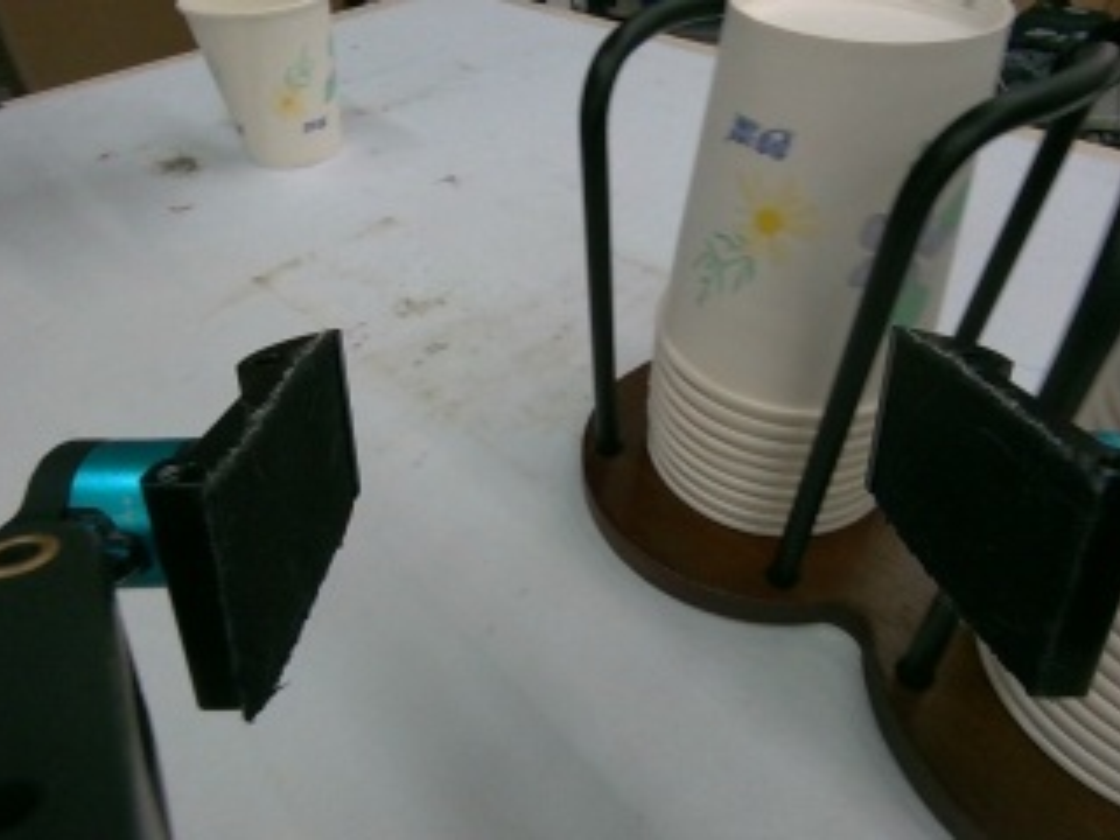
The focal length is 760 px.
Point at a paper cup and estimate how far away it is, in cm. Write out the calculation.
Position in the image: (260, 36)
Edges: (219, 86), (334, 74)
Size in the image = sqrt((334 - 219)^2 + (86 - 74)^2) = 116 px
Real size ≈ 5.9 cm
Distance = focal length * real size / size in the image = 760 * 5.9 / 116 = 38.7 cm
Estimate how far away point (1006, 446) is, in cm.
8.0
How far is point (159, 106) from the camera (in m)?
0.494
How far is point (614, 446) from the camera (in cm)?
22.9
